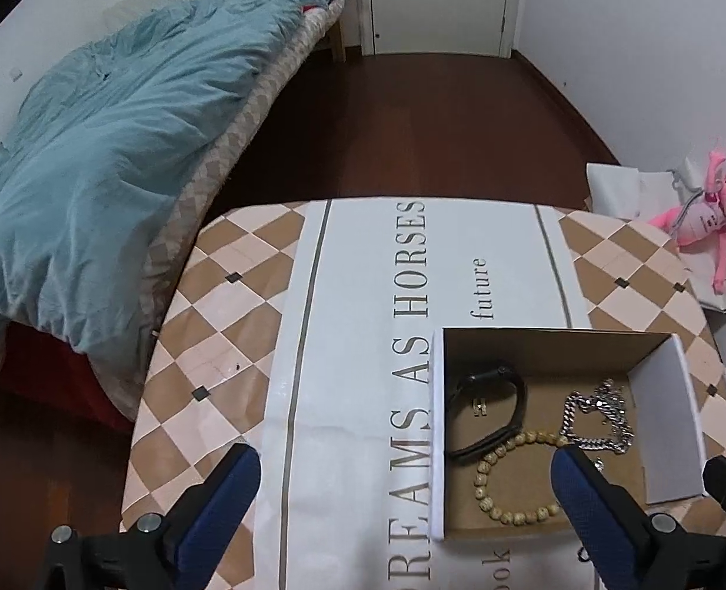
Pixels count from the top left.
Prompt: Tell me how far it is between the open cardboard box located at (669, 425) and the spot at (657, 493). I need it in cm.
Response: 5.4

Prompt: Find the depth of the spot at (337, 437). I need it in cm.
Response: 24.2

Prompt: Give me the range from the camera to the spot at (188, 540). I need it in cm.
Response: 6.0

